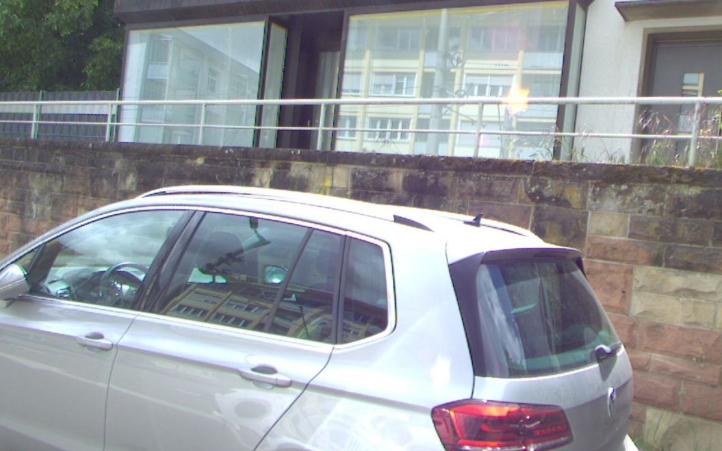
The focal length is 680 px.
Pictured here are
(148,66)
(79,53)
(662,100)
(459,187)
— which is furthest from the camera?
(79,53)

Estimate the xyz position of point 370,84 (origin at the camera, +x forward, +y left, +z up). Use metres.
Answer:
(10.14, -0.18, 2.00)

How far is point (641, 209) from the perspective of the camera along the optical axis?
4.07m

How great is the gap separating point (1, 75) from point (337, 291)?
1549cm

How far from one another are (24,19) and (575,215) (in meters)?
13.3

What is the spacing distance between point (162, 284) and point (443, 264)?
1351 millimetres

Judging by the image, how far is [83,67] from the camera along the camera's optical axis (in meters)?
15.8

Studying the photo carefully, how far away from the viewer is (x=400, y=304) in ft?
7.51

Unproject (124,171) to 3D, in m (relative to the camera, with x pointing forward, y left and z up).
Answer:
(7.42, 2.41, 0.53)

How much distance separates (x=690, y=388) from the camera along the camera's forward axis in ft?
12.6

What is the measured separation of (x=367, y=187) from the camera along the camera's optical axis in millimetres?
5423

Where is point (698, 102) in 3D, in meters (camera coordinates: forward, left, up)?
(4.01, -2.11, 0.75)

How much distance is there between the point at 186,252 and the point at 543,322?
1.50 meters

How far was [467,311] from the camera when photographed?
2172 mm

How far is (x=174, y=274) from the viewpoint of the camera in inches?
116

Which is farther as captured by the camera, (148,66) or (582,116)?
(148,66)

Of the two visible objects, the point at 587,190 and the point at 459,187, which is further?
the point at 459,187

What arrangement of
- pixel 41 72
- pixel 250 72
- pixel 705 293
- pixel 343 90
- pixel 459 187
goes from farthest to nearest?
pixel 41 72, pixel 250 72, pixel 343 90, pixel 459 187, pixel 705 293

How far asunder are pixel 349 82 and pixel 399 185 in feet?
16.3

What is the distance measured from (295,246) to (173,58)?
35.1 ft

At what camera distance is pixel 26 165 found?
865 cm

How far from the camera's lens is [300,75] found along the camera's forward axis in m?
11.2

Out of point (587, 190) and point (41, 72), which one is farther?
point (41, 72)
